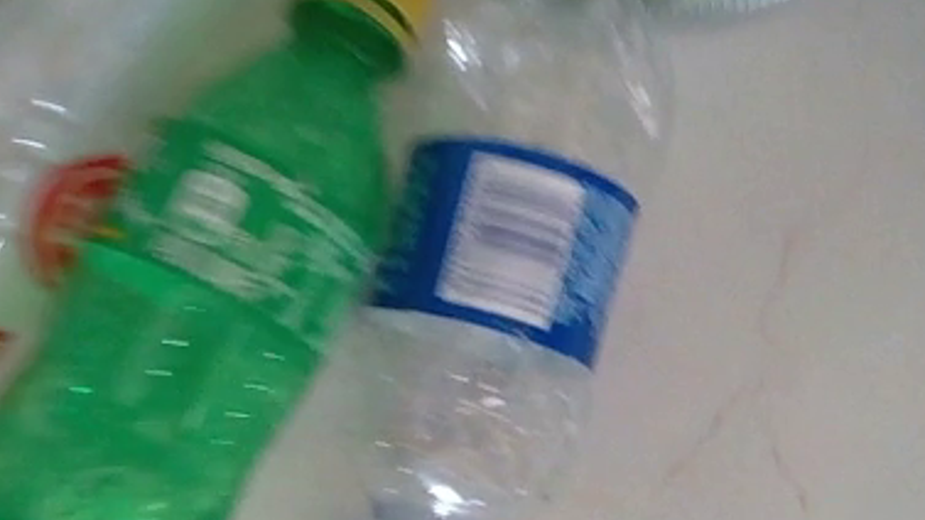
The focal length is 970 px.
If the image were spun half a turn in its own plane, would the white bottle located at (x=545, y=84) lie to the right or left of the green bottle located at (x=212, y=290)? Left.
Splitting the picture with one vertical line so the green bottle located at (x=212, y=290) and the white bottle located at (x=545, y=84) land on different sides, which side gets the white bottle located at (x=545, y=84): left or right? Right.
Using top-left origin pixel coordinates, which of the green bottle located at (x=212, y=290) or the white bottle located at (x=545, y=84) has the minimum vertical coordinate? The white bottle.
